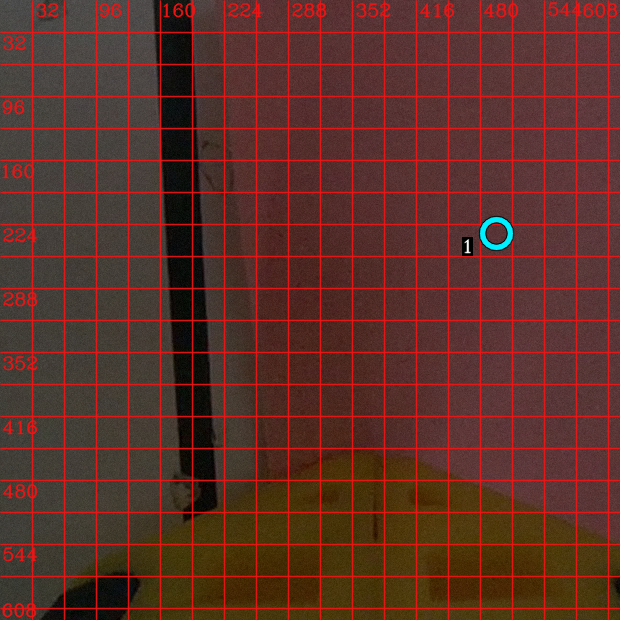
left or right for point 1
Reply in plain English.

I'd say right.

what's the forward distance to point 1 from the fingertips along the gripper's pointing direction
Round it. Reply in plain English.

Close to 2 cm.

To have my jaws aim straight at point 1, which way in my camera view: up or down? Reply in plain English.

Shift up, then it points at point 1.

